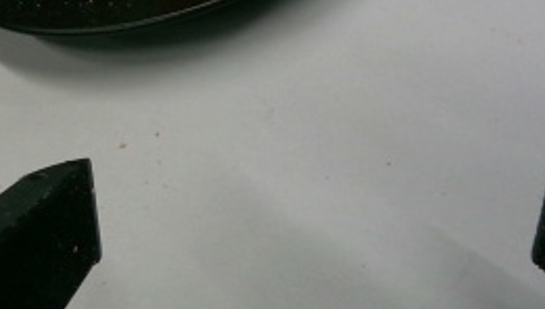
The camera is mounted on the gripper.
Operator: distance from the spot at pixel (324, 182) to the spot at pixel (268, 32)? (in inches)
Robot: approx 2.9 in
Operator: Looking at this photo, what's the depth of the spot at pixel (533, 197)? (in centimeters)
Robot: Approximately 12.5 cm.
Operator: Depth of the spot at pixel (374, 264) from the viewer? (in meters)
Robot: Its depth is about 0.121 m.
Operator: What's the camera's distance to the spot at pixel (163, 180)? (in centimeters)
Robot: Looks like 14.7 cm.
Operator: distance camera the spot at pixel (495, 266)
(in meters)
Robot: The spot at pixel (495, 266) sits about 0.116 m away.
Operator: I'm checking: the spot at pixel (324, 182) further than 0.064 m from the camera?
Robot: yes
